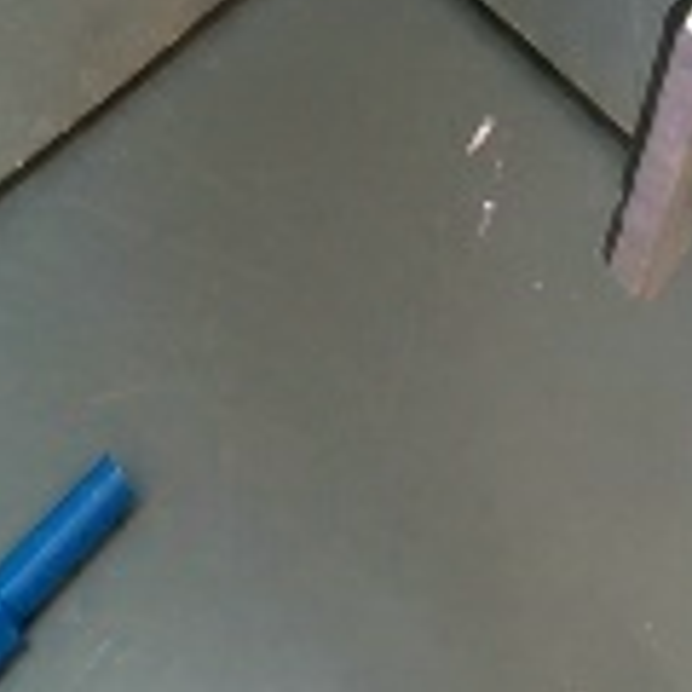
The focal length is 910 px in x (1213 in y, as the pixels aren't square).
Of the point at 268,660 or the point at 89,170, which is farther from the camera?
the point at 89,170

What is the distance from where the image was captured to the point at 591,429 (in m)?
0.316

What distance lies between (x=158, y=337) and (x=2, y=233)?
0.075m

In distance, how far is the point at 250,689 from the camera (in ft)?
0.942

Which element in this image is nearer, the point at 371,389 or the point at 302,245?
the point at 371,389

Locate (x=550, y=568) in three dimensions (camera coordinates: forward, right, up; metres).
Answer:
(0.298, 0.067, -0.054)

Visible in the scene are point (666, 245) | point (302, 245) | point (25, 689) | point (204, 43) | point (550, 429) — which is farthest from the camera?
point (204, 43)

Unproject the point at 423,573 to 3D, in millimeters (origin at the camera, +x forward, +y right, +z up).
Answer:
(299, 25, -55)

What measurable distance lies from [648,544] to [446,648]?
0.072m

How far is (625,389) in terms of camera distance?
0.321 metres

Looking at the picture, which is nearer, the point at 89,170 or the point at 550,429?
the point at 550,429

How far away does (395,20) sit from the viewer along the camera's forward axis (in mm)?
396

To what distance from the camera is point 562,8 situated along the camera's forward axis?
373mm

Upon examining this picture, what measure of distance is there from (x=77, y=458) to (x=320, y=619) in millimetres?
95

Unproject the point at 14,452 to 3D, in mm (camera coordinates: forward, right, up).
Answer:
(321, -114, -27)

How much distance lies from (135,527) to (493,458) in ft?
0.397

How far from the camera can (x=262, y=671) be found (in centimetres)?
28.9

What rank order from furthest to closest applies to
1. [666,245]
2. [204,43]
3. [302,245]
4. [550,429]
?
[204,43] > [302,245] > [550,429] > [666,245]

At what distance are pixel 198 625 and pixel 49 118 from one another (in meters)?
0.169

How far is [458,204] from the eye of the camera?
0.355 meters

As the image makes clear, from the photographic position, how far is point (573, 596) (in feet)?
0.963

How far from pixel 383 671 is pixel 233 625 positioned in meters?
0.048

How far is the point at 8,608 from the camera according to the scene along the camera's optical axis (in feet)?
0.932
